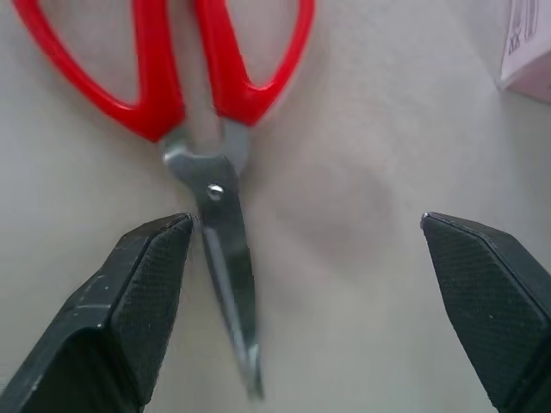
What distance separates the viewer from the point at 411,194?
0.12 meters

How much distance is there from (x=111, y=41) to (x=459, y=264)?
108mm

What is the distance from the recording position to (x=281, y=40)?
11.0 centimetres

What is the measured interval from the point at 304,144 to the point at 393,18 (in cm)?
6.2

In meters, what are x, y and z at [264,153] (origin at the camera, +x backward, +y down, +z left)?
(-0.107, -0.017, 0.003)

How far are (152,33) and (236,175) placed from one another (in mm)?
42

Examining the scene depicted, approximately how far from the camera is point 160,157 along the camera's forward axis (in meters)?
0.10

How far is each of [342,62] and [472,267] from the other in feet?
0.26

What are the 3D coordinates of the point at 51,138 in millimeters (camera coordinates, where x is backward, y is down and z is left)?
(-88, -18, 59)

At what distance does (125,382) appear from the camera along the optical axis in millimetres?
61

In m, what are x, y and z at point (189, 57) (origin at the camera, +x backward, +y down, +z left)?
(-0.096, -0.043, 0.024)

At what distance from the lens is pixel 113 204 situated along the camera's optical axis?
92 mm

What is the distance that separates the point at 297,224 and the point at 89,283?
6.3cm

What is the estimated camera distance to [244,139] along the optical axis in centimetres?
9.9

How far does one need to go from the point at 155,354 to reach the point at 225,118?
0.06 meters

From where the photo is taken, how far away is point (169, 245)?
81 millimetres

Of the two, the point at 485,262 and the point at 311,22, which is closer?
the point at 485,262

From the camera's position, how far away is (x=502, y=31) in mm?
137

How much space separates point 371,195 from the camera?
0.12 meters

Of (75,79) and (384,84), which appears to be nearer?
(75,79)
